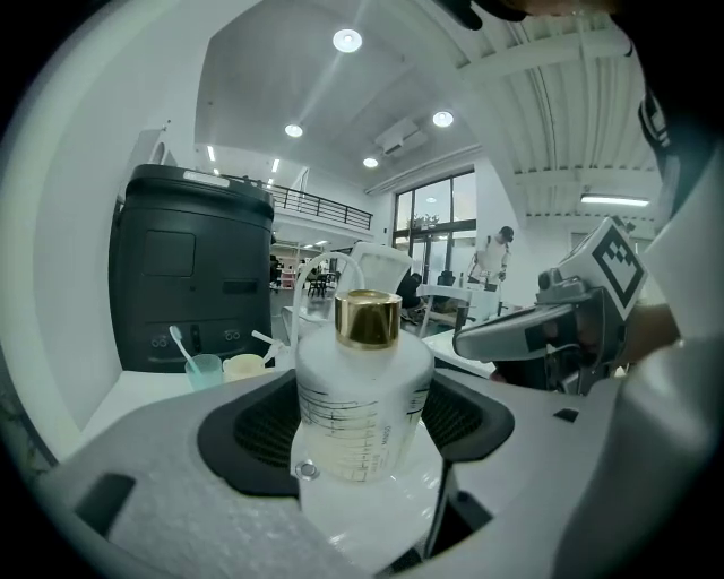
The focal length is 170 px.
Out of the bottle located at column 364, row 396 and the point at column 326, row 156, which is closer in? Answer: The bottle located at column 364, row 396
Compute the depth of the point at column 432, row 340 in camera coordinates. No need to be exact. Say it as you would aloud. Answer: Three feet
Estimate depth: the point at column 381, row 136. No need to be exact. Say it as you would aloud. Answer: Thirteen feet
